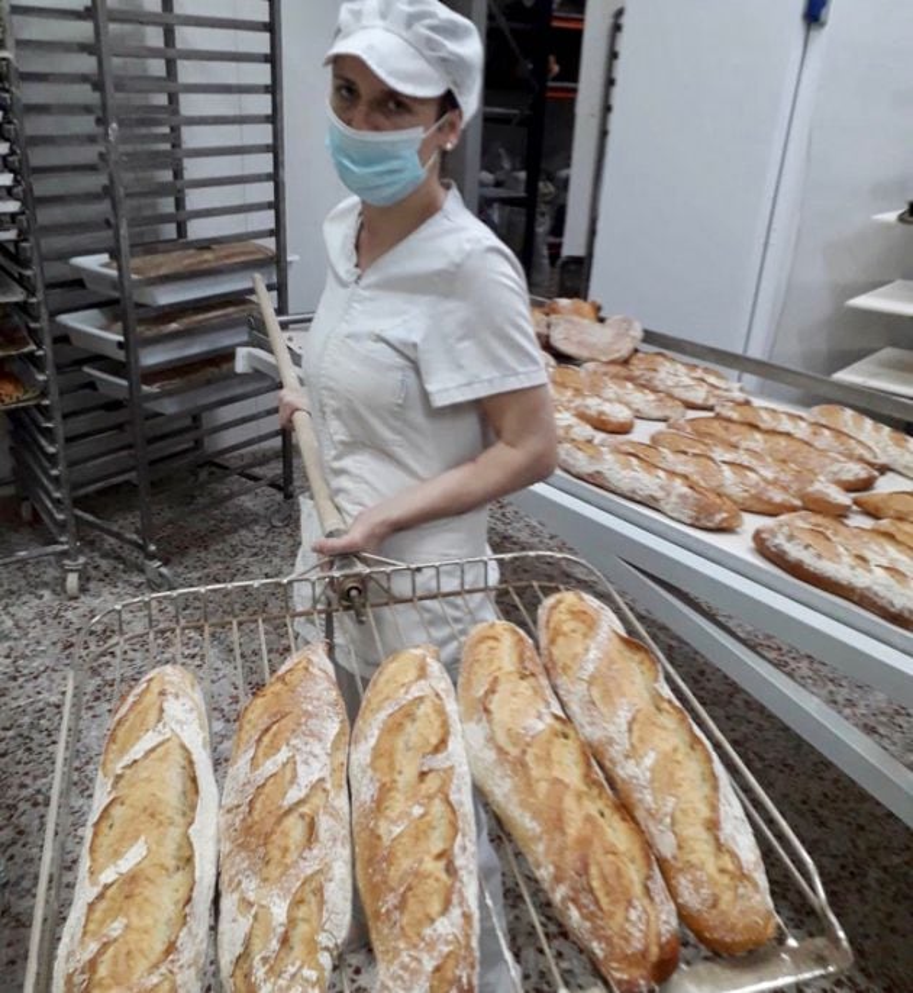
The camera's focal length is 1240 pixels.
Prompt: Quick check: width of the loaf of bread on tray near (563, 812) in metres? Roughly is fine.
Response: approx. 0.1 m

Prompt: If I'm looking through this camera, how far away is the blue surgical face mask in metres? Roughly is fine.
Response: approx. 1.5 m

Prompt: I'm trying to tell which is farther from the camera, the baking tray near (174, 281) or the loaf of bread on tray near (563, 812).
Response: the baking tray

